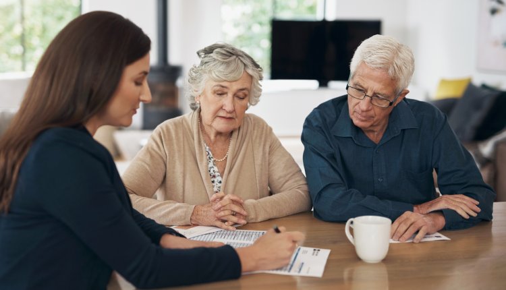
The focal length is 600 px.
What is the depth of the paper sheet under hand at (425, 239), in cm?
165.2
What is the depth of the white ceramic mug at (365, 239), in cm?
141.9
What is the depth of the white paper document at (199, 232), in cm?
170.7
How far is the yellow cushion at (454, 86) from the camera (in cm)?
577.7
